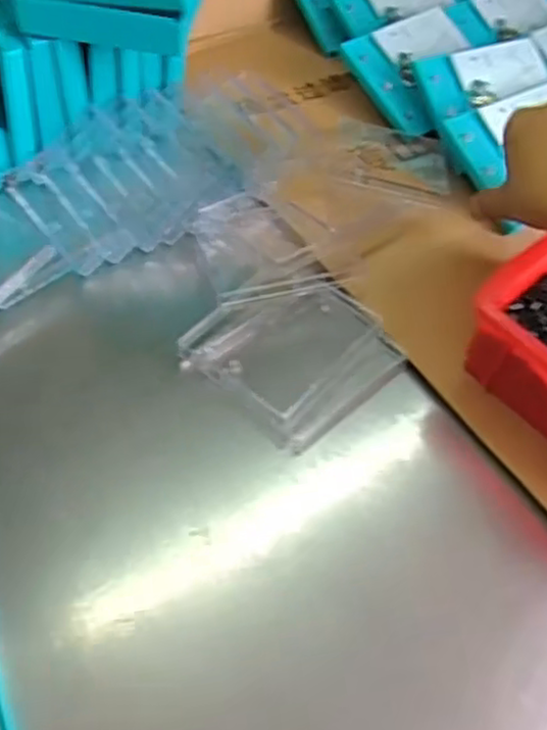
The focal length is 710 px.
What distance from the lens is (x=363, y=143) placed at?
54.8 centimetres

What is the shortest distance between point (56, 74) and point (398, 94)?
260 mm

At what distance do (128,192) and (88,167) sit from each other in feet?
0.130

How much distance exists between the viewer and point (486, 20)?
2.007 ft

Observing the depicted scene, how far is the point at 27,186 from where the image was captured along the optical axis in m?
0.503

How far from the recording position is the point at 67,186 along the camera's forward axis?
503 millimetres

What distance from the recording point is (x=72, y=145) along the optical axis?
1.684ft

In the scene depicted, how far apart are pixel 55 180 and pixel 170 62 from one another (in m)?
0.118

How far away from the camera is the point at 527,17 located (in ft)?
2.031

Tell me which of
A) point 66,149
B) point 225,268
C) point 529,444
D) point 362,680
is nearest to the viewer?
point 529,444

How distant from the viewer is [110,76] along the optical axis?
19.39 inches

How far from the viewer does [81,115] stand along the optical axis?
0.499 m

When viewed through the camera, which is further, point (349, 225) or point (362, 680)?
point (362, 680)

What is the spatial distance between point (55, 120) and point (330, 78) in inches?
9.63

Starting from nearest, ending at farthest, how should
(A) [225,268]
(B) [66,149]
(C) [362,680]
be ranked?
(A) [225,268] → (B) [66,149] → (C) [362,680]

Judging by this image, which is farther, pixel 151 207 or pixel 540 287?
pixel 151 207

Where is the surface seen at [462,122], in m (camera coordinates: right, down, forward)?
(0.140, -0.180, 0.521)

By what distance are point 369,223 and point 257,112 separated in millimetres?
126

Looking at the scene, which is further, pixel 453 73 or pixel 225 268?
pixel 453 73

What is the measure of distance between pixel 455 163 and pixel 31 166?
1.006ft

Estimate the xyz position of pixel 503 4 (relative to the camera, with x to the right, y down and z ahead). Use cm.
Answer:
(20.4, -32.0, 62.2)

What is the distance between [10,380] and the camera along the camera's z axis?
0.428 m

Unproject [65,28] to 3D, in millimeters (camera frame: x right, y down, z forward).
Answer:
(-131, -213, 448)
